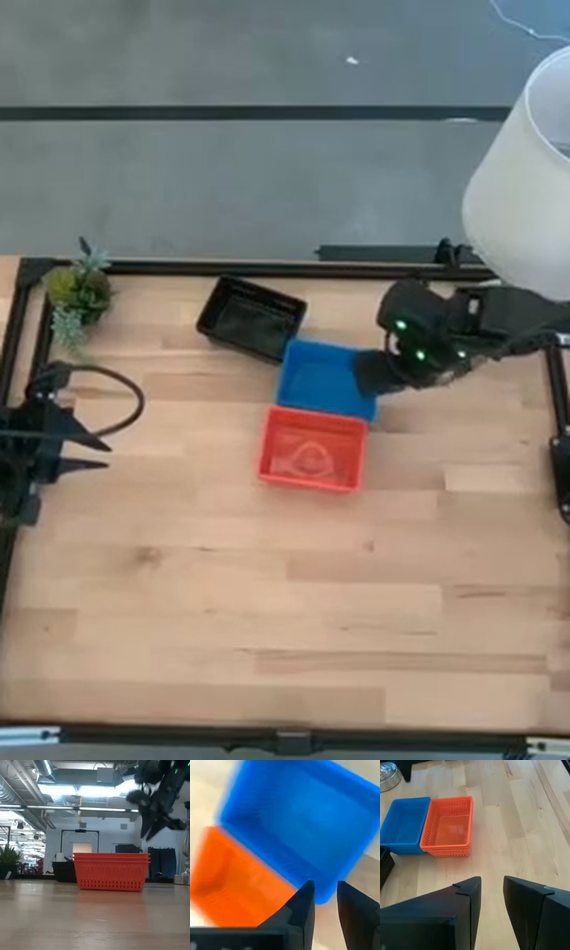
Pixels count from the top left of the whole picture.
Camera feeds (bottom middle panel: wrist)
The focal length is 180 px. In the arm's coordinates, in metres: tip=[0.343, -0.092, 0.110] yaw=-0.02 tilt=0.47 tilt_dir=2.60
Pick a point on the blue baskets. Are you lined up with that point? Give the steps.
Blue baskets: pixel (305, 820)
Going straight down, the gripper lands at: (358, 863)
Offset right in the image ≈ -0.066 m
Offset up in the image ≈ 0.051 m
Image right, in the arm's axes = (cos(yaw), sin(yaw)) = (cos(-0.02), sin(-0.02)) = (1.000, -0.020)
Image up, in the arm's axes = (-sin(yaw), cos(yaw)) = (0.020, 1.000)
Move = offset right × image right + offset up × image up = -0.066 × (1.000, -0.020) + 0.051 × (0.020, 1.000) = (-0.065, 0.052) m
Goal = tip + move = (0.343, -0.092) + (-0.065, 0.052) = (0.278, -0.040) m
Distance to move = √((-0.065)² + 0.052²) = 0.083 m
Lined up (within 0.02 m)? 0.083 ≥ 0.02, so no
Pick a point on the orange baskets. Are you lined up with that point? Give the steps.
Orange baskets: pixel (232, 886)
Going straight down, the gripper lands at: (358, 863)
Offset right in the image ≈ -0.183 m
Offset up in the image ≈ -0.047 m
Image right, in the arm's axes = (cos(yaw), sin(yaw)) = (cos(-0.02), sin(-0.02)) = (1.000, -0.020)
Image up, in the arm's axes = (-sin(yaw), cos(yaw)) = (0.020, 1.000)
Move = offset right × image right + offset up × image up = -0.183 × (1.000, -0.020) + (-0.047) × (0.020, 1.000) = (-0.184, -0.043) m
Goal = tip + move = (0.343, -0.092) + (-0.184, -0.043) = (0.159, -0.135) m
Distance to move = √((-0.184)² + (-0.043)²) = 0.189 m
Lined up (within 0.02 m)? 0.189 ≥ 0.02, so no
